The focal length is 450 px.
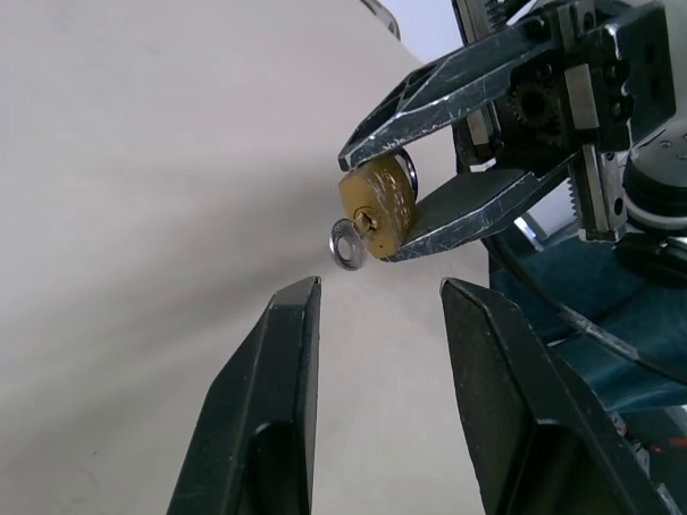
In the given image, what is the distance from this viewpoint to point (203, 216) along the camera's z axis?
0.231 m

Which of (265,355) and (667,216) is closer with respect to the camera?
(265,355)

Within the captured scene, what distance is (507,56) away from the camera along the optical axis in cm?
11.6

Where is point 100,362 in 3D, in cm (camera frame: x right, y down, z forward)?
(-9.1, 3.9, 16.6)

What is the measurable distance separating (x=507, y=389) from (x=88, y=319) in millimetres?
162

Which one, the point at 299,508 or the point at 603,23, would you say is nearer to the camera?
the point at 299,508

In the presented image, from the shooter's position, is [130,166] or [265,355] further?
[130,166]

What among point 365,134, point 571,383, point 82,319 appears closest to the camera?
point 571,383

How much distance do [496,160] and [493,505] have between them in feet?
0.360

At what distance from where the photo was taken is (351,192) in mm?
118

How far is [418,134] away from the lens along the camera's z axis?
0.358ft

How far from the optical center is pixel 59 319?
6.46 inches

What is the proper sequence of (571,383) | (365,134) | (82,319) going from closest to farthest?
(571,383) < (365,134) < (82,319)

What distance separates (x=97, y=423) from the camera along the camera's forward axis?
0.507ft

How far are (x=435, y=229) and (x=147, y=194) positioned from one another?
6.14 inches

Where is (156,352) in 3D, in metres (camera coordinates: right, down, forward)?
(-0.076, 0.039, 0.181)

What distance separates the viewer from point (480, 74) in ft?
0.371

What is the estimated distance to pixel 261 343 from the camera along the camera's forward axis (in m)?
0.072

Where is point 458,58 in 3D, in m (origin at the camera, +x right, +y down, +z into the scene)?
(0.029, -0.050, 0.112)

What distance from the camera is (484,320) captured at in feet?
0.250

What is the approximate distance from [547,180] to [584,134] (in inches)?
0.63

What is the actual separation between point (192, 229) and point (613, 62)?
0.184 m
